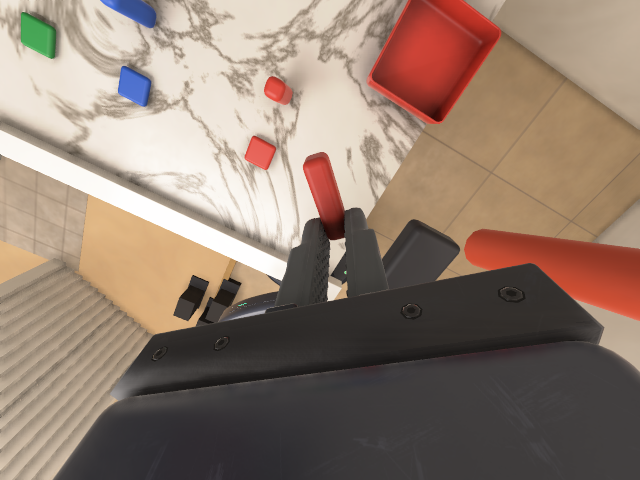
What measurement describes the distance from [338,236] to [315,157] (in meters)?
0.047

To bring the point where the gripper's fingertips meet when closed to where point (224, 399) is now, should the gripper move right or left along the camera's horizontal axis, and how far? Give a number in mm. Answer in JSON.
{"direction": "left", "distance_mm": 31}

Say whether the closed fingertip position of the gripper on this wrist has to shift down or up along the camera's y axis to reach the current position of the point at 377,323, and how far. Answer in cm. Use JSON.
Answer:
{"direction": "down", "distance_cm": 2.7}

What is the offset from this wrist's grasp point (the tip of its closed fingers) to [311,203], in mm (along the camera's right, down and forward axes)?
(-28, -68, 374)

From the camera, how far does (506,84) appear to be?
4.046 ft

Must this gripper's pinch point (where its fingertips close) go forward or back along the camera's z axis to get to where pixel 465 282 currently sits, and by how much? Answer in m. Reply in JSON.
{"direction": "back", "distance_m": 0.095}

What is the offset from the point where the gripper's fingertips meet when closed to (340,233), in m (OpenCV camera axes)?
(0.002, 0.004, -0.007)

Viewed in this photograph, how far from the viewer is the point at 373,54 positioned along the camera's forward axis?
0.420 meters

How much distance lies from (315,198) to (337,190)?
0.044 ft

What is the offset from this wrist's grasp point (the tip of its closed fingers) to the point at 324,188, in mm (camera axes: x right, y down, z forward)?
(-8, -20, -21)

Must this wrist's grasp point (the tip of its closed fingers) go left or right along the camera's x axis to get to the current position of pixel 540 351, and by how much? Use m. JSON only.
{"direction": "right", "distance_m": 0.027}

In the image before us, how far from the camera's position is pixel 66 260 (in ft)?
5.675

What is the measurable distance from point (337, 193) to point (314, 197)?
0.013 metres

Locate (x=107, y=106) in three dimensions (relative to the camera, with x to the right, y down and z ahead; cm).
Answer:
(-39.3, -24.7, 47.0)

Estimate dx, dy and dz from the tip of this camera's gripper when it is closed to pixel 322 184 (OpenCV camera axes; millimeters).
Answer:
(-9, -22, -22)

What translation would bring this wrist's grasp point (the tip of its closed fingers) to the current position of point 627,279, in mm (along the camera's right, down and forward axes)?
(185, 33, 6)

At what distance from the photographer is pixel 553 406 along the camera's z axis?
36 mm

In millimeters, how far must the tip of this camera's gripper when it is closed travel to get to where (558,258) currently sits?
189

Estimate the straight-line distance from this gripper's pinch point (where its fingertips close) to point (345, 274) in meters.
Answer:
1.285

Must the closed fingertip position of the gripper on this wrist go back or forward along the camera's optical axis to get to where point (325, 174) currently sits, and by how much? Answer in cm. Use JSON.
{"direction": "back", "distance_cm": 2.4}
